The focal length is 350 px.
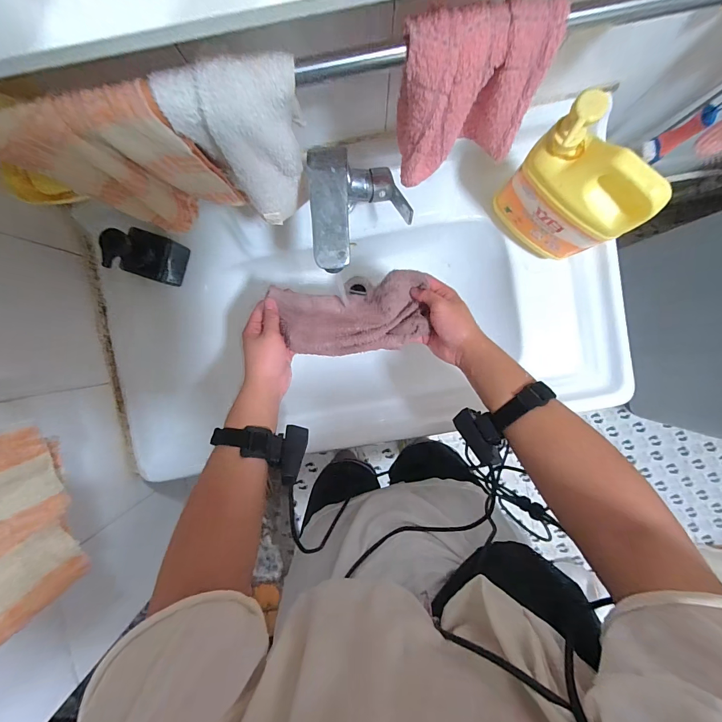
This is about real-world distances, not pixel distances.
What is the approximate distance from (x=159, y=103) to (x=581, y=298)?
0.592 m

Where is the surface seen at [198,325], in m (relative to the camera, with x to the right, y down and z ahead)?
(-0.280, -0.061, 0.604)

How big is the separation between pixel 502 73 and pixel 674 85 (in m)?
0.438

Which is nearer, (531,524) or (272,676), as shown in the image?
(272,676)

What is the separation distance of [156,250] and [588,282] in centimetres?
65.8

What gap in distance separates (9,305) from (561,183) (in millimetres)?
652

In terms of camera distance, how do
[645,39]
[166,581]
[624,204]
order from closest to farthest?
1. [166,581]
2. [624,204]
3. [645,39]

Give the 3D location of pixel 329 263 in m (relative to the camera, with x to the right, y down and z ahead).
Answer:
(-0.033, -0.103, 0.371)

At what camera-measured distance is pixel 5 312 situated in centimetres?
40.7

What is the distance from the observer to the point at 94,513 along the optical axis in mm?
475

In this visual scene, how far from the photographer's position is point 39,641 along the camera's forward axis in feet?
1.237

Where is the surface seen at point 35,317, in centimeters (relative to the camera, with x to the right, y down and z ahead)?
(-41.0, -5.5, 44.3)

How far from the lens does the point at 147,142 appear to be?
299 mm

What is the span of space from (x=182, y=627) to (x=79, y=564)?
174 mm

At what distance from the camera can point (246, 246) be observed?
0.568 m

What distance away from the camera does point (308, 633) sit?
0.290m

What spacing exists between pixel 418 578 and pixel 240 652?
19.1cm

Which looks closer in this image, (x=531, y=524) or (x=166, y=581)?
(x=166, y=581)

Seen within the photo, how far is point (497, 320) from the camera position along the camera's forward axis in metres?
0.643

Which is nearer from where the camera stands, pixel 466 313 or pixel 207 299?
pixel 466 313

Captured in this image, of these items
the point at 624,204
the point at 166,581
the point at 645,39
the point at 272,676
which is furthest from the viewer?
the point at 645,39

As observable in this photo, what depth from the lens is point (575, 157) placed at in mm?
384

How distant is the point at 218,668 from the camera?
24.6 centimetres
